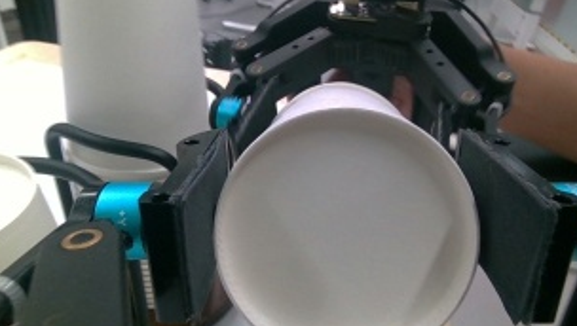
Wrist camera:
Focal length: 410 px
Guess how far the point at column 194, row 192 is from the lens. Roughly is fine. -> approx. 8 centimetres
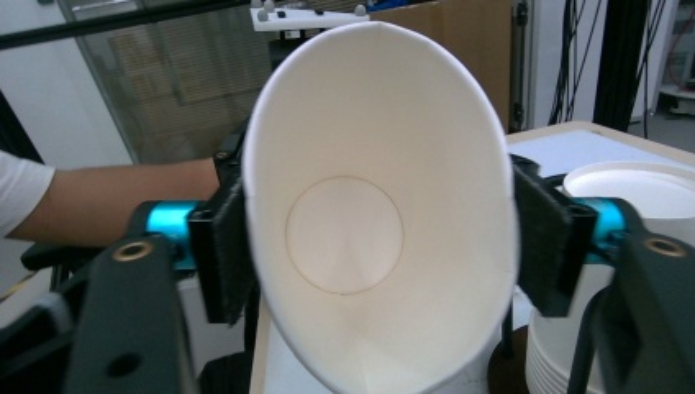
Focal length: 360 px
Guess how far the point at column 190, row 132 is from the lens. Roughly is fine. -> approx. 210 centimetres
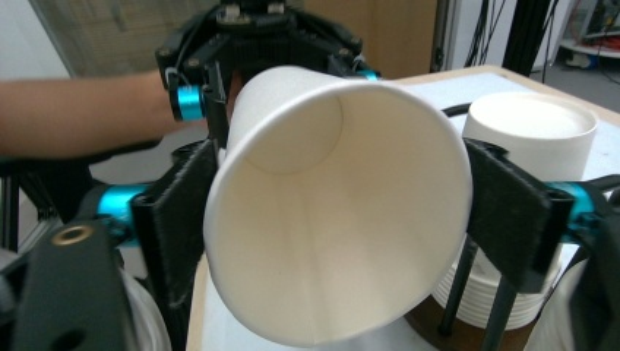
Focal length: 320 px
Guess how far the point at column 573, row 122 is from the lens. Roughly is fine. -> approx. 15 centimetres
